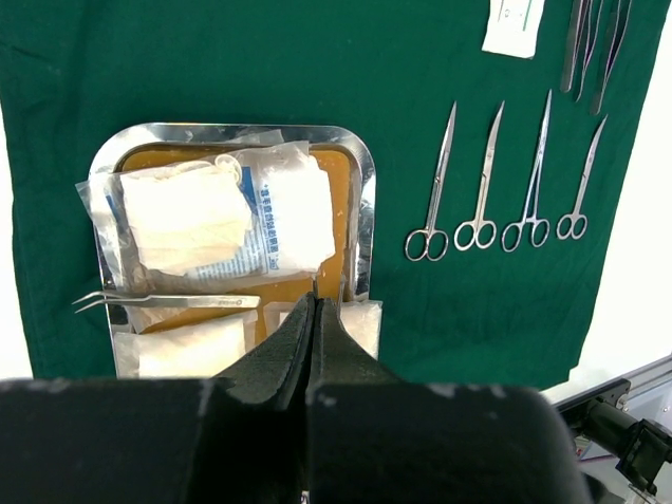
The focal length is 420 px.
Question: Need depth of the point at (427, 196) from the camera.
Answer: Maybe 0.36 m.

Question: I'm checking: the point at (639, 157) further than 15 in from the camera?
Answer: Yes.

